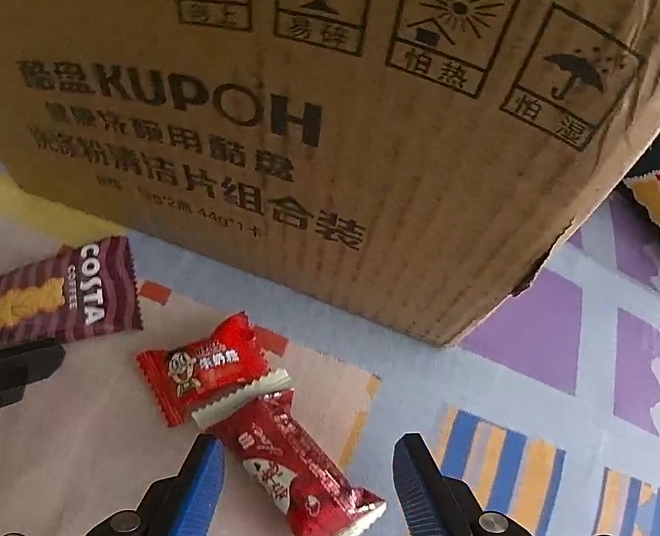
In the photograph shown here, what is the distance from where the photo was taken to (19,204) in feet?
0.562

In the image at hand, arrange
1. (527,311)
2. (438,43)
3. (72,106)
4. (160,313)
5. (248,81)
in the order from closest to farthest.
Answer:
(438,43) → (248,81) → (72,106) → (160,313) → (527,311)

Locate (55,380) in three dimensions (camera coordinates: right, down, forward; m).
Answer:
(-0.106, 0.040, 0.129)

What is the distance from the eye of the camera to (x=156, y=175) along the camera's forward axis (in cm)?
12.3

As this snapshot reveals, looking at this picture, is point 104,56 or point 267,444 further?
point 267,444

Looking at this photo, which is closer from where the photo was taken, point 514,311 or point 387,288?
point 387,288

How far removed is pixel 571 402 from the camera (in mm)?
150

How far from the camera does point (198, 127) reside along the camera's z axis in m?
0.098

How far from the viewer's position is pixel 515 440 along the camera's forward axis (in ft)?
0.456

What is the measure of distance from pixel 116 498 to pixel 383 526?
94 mm

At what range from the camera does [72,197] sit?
0.523 feet

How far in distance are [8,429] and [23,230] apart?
0.322 feet

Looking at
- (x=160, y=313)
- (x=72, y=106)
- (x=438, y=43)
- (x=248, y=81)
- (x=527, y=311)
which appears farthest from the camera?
(x=527, y=311)

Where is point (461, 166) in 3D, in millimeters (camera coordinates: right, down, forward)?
(26, -21, 79)

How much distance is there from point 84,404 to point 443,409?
13.5 cm

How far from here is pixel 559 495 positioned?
0.420ft

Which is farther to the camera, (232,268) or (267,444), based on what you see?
(232,268)

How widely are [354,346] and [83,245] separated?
120mm

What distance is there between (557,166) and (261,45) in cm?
6.0

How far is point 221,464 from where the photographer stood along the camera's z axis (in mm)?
109

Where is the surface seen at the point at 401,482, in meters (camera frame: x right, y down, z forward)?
(0.021, 0.060, 0.104)

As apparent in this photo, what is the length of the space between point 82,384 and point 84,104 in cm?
10.0

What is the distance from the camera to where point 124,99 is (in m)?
0.096
